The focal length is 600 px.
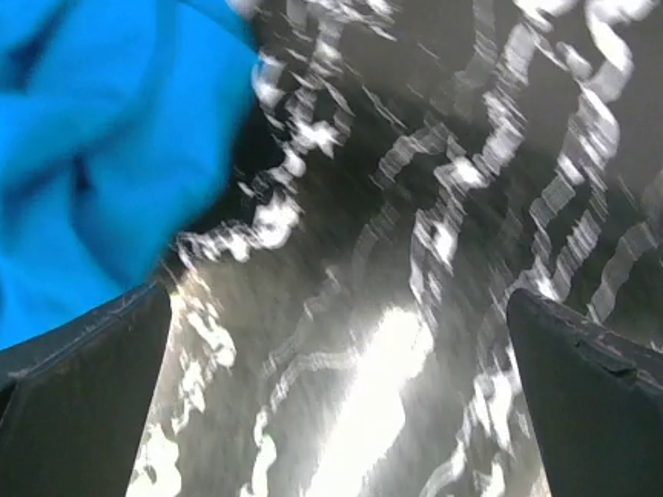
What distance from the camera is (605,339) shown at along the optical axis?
0.11 metres

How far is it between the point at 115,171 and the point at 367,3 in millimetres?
179

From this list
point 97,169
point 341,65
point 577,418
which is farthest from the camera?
point 341,65

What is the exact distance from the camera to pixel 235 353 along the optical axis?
323 mm

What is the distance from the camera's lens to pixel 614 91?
1.036 feet

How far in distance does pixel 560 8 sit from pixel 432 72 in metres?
0.08

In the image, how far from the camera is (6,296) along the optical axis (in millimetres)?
200

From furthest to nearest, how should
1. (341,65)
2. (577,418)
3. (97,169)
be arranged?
(341,65) > (97,169) > (577,418)

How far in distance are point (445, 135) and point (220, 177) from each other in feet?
0.50

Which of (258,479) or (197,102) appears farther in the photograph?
(258,479)

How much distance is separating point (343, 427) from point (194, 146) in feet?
0.63

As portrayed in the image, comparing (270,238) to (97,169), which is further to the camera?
(270,238)

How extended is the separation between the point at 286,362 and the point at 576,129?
0.20 metres

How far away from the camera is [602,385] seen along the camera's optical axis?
0.327ft

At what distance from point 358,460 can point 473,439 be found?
65 millimetres

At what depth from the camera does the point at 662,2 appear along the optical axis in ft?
1.02

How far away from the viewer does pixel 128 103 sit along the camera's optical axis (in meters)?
0.19

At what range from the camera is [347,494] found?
0.33 meters

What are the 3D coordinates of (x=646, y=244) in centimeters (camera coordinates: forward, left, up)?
(32.4, -17.4, 0.2)

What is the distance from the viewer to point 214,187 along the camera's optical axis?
0.667 ft

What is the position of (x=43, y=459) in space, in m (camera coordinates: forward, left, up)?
(0.093, 0.044, -0.032)

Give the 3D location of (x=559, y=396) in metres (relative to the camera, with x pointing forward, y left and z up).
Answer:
(0.120, -0.046, -0.030)

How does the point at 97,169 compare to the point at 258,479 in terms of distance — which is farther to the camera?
the point at 258,479
